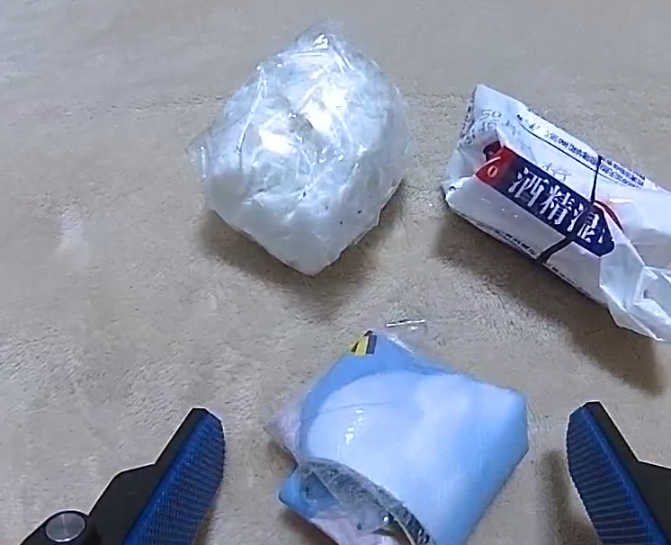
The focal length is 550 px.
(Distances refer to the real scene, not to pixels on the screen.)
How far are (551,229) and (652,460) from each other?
6.6 centimetres

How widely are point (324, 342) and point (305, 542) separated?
0.05 metres

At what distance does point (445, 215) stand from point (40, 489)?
135mm

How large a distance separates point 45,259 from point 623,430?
168mm

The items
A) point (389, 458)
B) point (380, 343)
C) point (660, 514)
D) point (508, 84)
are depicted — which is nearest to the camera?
point (660, 514)

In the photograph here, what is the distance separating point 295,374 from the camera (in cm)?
13.3

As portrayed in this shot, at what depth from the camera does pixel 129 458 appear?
119 mm

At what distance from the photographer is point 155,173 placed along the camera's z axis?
0.558 ft

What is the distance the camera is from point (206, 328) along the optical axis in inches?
5.49

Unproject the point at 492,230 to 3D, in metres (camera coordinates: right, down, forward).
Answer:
(0.042, -0.011, 0.146)

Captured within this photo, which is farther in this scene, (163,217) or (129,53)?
(129,53)

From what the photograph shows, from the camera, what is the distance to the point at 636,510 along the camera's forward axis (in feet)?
0.24

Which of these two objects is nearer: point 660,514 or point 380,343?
point 660,514

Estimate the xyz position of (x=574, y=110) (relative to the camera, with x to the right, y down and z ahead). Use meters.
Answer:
(0.092, -0.064, 0.197)

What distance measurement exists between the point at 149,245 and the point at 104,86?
0.09 m

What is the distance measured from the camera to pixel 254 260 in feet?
0.50

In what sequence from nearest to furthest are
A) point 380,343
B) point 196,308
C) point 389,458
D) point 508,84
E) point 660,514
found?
point 660,514, point 389,458, point 380,343, point 196,308, point 508,84

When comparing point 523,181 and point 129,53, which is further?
point 129,53

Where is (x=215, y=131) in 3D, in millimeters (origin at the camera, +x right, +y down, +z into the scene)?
(-31, -35, 136)

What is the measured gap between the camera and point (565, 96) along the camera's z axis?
202mm

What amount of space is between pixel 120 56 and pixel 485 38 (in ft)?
0.52

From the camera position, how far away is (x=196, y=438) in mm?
106

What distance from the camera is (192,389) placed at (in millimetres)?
130
